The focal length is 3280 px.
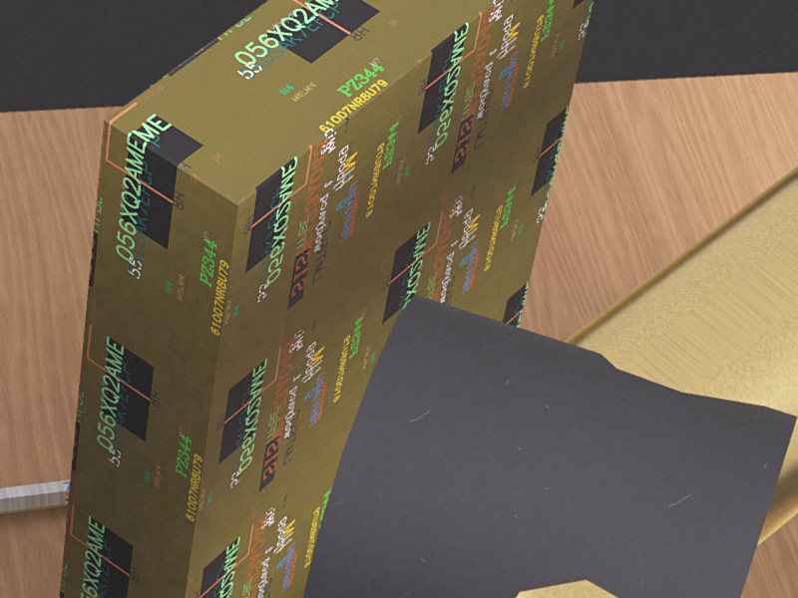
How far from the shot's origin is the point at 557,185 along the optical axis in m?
1.40

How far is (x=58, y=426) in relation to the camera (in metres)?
1.27

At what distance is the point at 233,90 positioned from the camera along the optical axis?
1.02 m

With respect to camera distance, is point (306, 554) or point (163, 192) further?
point (306, 554)

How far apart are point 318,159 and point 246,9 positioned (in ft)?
4.79

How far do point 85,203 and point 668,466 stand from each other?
0.60 m

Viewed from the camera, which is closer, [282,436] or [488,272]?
[282,436]

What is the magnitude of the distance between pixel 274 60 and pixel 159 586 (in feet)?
0.65

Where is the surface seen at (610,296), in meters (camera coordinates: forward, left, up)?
(1.360, -0.088, 0.001)

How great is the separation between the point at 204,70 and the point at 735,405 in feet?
0.88

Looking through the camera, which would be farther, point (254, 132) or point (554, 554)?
point (254, 132)

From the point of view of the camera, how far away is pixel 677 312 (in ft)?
2.73

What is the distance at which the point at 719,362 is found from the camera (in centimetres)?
82.2

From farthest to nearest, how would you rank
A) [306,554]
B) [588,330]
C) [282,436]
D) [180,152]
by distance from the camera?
[306,554] → [282,436] → [180,152] → [588,330]

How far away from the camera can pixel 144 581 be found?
1122 mm

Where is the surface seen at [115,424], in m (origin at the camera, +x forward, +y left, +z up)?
(1.083, 0.094, -0.041)

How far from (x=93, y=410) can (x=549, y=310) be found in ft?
1.02

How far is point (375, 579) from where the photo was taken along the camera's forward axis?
2.613 feet

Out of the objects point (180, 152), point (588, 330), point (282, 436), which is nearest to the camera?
point (588, 330)

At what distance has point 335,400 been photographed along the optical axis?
1.13 metres

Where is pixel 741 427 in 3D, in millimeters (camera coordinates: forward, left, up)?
(803, -84, -31)

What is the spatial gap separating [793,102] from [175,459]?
483 mm

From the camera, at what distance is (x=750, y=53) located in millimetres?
2501
